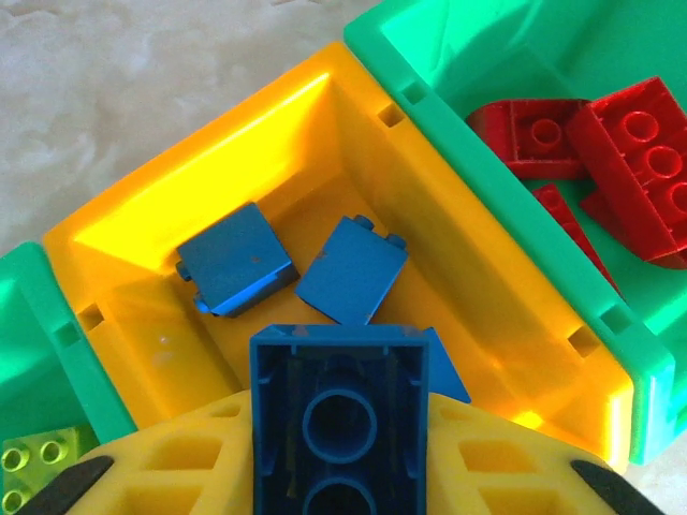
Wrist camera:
<question>Please say distance from gripper finger tip until the orange-yellow bin at (x=269, y=119). (Unit: millimeters)</question>
<answer>97 mm</answer>
<question>What's the spacing between the jaw tips and the blue lego at (x=341, y=408) (millimeters)?</question>
<answer>17 mm</answer>
